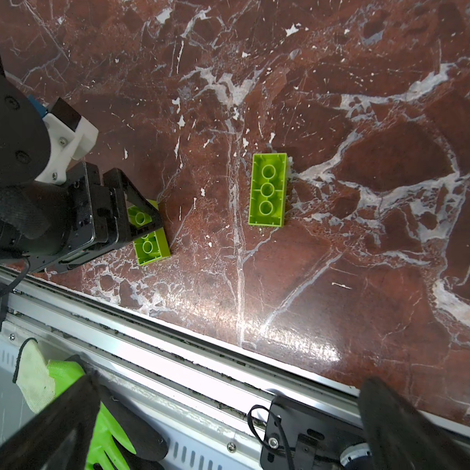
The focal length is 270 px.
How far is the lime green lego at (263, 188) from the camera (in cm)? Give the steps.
Physical size ~ 3.3 cm
Opposite edges: (251, 188), (285, 190)
Size in the image = sqrt((285 - 251)**2 + (190 - 188)**2) = 34 px
Depth = focal length * physical size / size in the image = 270 * 3.3 / 34 = 26.2 cm
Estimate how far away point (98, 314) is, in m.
0.351
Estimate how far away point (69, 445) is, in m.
0.079
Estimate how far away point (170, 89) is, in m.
0.312
